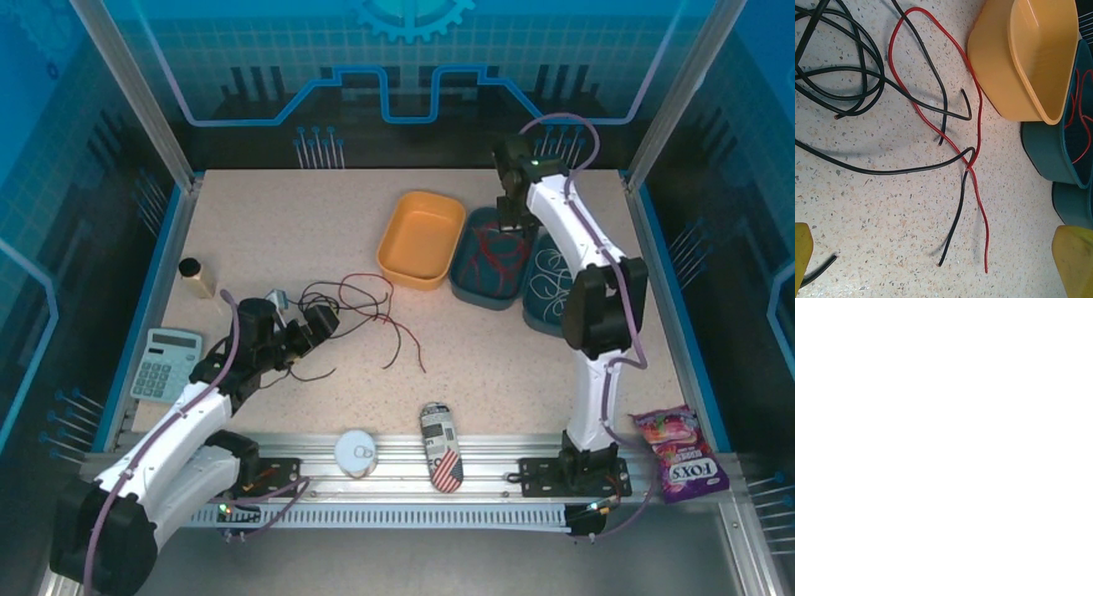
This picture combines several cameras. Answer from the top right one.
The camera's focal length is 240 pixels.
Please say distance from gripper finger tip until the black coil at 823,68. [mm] About 139 millimetres.
